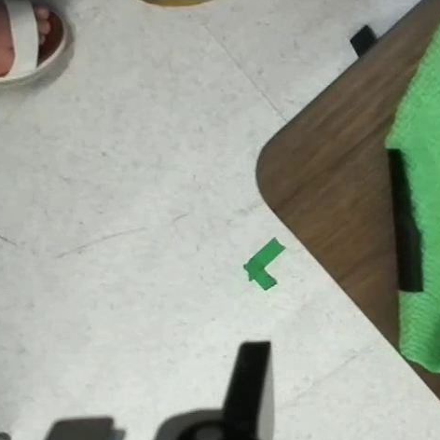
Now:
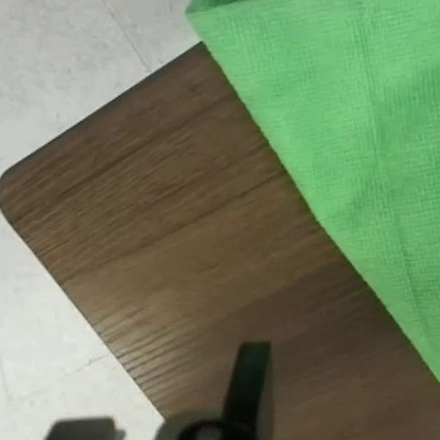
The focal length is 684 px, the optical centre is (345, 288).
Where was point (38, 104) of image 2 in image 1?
[174, 168]
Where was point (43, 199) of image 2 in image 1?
[318, 172]
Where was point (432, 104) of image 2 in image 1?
out of view
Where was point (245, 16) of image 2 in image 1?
out of view
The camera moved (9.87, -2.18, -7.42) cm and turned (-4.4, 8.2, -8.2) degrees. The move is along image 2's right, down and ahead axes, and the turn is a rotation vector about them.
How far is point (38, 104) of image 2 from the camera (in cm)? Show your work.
In image 1: (174, 168)
Lens distortion: small
With the camera's turn undone = (174, 168) rotated by (4.4, -8.2, 8.2) degrees = (86, 74)
Shift in x = 86 - 38 = 48 px
Pixels from centre = 86 - 345 = -259 px
Depth = (focal length * move right - pixels from centre * move ahead) / shift = (684 * 9.87 - (-259) * (-7.42)) / 48 = (6751.08 - 1921.78) / 48 = 4829.3 / 48 = 100.6 cm
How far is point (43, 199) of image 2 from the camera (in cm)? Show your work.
In image 1: (318, 172)
Lens distortion: small
With the camera's turn undone = (318, 172) rotated by (4.4, -8.2, 8.2) degrees = (239, 105)
Shift in x = 239 - 43 = 196 px
Pixels from centre = 239 - 345 = -106 px
Depth = (focal length * move right - pixels from centre * move ahead) / shift = (684 * 9.87 - (-106) * (-7.42)) / 196 = (6751.08 - 786.52) / 196 = 5964.56 / 196 = 30.4 cm
